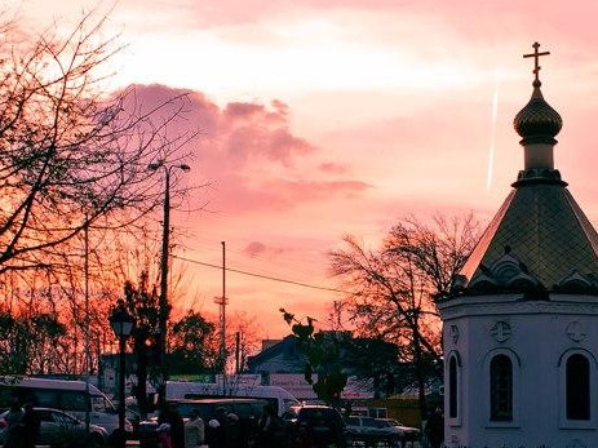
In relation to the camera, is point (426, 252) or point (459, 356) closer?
point (459, 356)

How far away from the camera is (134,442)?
173 ft

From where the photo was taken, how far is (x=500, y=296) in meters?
35.7

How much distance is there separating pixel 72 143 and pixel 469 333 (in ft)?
48.0

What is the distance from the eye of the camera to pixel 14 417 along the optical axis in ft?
135

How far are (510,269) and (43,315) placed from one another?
13.6 metres

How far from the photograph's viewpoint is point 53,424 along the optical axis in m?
51.2

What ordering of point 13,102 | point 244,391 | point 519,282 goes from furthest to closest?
point 244,391
point 519,282
point 13,102

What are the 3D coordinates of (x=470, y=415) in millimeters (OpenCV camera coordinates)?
(4452, 4940, 36110)

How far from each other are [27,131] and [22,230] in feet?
6.01

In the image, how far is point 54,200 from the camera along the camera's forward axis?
83.4ft

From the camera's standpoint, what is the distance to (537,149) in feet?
127

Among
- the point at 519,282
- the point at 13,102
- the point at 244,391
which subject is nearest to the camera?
the point at 13,102

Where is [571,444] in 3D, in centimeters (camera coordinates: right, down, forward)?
(687, 557, 3499)

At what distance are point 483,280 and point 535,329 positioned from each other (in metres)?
1.84

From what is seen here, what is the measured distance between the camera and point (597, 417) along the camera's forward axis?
3501 centimetres

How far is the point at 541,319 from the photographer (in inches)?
1389

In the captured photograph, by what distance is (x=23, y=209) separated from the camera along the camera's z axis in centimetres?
2540

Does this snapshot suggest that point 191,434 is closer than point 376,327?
Yes

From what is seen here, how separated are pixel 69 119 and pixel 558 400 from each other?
1565 cm

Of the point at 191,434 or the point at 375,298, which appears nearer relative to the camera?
the point at 191,434

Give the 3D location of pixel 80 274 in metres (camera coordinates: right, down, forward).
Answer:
(-3.92, 0.89, 25.71)

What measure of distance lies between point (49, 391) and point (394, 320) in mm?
22507
